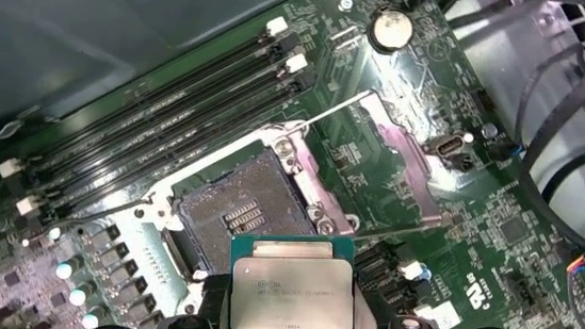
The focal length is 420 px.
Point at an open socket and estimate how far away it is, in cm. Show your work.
Location: (243, 206)
Edge pixels: (192, 242), (294, 188)
Size in the image = √((294 - 192)² + (242 - 188)²) = 115 px
Actual size ≈ 5.9 cm
Distance = focal length × actual size / size in the image = 420 × 5.9 / 115 = 21.5 cm
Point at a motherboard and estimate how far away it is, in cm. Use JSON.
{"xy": [503, 226], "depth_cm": 22.0}
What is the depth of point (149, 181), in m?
0.219
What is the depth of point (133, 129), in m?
0.218
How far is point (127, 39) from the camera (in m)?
0.172
